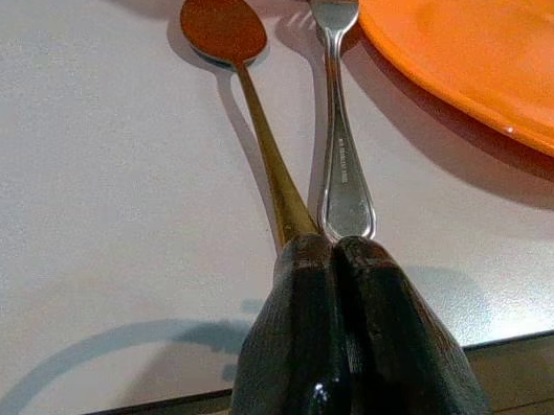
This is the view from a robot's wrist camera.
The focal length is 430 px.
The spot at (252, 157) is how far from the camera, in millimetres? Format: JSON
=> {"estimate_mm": 152}
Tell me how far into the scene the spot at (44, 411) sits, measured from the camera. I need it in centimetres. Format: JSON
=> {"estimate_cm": 9.6}
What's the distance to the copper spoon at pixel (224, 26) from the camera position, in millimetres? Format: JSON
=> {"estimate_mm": 199}
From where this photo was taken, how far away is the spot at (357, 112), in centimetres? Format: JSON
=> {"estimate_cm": 17.6}
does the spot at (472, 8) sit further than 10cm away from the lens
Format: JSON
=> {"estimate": true}
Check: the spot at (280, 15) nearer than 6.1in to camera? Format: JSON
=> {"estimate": false}
